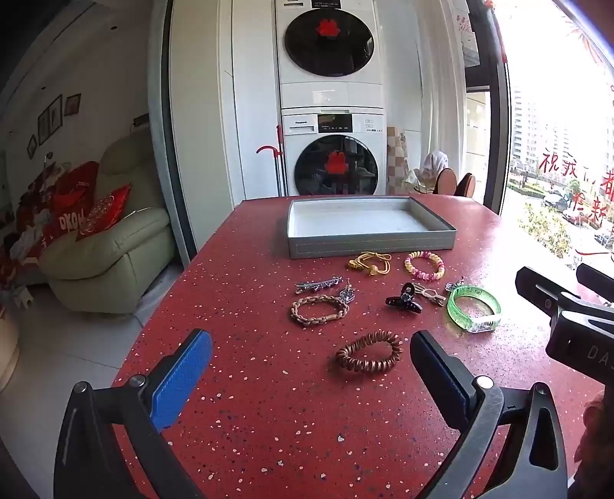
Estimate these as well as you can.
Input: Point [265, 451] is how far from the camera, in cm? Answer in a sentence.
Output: The camera is 13.2 cm from point [265, 451].
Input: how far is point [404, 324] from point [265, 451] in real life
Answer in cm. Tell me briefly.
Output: About 18.8 cm, straight-line.
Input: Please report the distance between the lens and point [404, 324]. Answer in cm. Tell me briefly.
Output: Roughly 23.8 cm.
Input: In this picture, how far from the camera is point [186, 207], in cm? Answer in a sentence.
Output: Its depth is about 111.1 cm.
